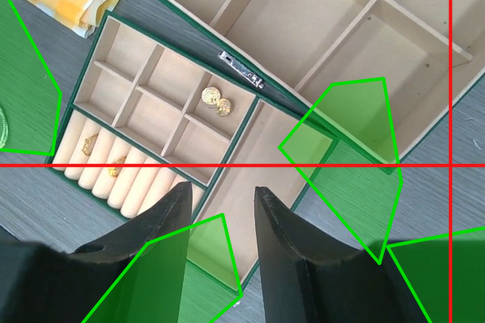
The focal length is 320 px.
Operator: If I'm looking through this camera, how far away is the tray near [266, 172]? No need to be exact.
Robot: 26 centimeters.
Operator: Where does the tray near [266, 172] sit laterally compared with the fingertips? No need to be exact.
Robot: 4 centimeters right.
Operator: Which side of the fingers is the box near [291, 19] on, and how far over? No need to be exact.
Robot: 5 centimeters right.
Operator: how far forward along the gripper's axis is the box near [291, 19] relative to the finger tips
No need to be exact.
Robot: 15 centimeters.
